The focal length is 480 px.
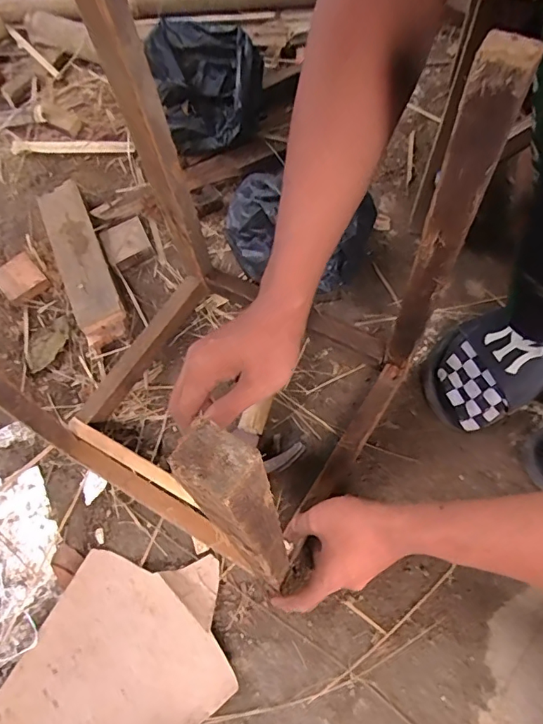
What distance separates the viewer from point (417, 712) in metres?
0.411

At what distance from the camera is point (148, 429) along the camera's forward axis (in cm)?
58.3

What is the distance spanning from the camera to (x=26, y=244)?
69.2 centimetres

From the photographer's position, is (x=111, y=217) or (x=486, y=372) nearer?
(x=486, y=372)

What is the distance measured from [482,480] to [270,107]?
0.595 meters

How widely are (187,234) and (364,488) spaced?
0.340 metres

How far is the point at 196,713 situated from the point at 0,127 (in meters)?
0.870

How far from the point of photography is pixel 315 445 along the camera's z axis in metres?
0.542

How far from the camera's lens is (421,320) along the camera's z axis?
454 mm

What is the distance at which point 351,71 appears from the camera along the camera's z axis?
0.337 metres

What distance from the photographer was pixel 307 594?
41.8cm

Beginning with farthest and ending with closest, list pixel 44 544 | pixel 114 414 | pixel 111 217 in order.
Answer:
pixel 111 217 > pixel 114 414 > pixel 44 544

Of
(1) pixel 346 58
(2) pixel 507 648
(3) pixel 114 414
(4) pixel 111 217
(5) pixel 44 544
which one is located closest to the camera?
(1) pixel 346 58

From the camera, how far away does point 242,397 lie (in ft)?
1.236

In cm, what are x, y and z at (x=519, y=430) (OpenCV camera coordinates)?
(27.4, 7.8, 53.0)

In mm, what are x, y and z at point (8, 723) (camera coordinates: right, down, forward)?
(-242, 333, 410)

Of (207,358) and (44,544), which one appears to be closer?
(207,358)

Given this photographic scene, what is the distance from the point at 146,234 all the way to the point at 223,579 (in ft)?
1.528

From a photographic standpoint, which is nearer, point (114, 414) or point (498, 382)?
point (498, 382)

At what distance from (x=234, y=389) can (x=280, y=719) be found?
31.0cm

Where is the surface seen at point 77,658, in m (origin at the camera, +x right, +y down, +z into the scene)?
(-0.193, 0.297, 0.451)

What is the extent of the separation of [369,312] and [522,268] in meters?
0.226

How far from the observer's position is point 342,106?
1.136 feet
